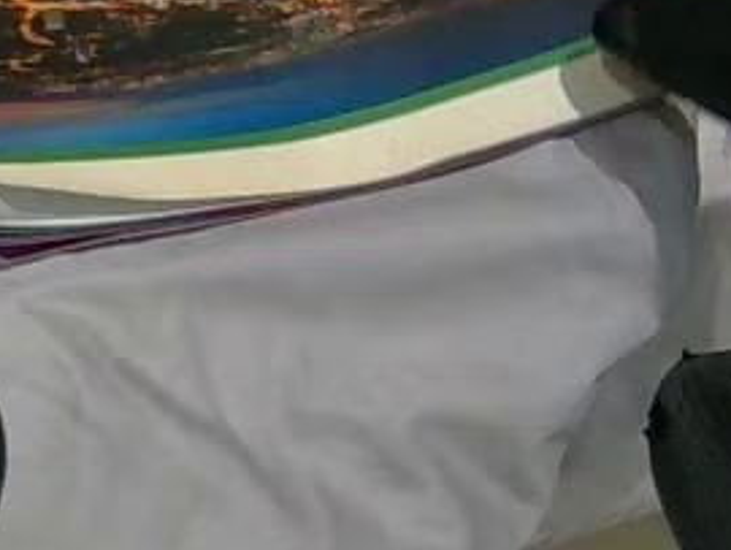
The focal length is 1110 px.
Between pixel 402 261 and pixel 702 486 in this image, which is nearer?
pixel 702 486

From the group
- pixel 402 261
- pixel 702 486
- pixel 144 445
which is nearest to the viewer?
pixel 702 486

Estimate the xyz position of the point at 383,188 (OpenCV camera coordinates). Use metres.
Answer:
(0.004, -0.021, 0.272)

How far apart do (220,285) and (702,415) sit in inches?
6.65

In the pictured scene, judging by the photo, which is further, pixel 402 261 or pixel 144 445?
pixel 402 261

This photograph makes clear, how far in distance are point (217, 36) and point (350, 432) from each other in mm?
107

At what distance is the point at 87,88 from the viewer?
10.36 inches

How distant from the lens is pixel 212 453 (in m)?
0.24

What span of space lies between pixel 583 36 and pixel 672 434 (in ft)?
0.70

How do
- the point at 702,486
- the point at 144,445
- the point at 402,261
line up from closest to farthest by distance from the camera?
the point at 702,486 < the point at 144,445 < the point at 402,261

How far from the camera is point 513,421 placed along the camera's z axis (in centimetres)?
26.7

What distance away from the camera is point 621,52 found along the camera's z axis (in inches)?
11.48

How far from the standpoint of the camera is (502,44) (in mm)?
295

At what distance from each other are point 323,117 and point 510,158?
4.9 cm

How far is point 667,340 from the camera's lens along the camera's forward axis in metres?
0.34

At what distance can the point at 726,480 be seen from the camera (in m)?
0.09

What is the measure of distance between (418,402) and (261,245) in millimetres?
53

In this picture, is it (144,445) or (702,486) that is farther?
(144,445)

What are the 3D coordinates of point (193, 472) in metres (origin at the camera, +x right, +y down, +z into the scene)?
(-0.038, 0.044, 0.236)

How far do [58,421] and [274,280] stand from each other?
0.06 metres

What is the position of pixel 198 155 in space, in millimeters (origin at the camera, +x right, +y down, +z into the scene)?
(-40, -28, 263)

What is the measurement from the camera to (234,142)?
0.875 ft

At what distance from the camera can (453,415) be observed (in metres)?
0.26
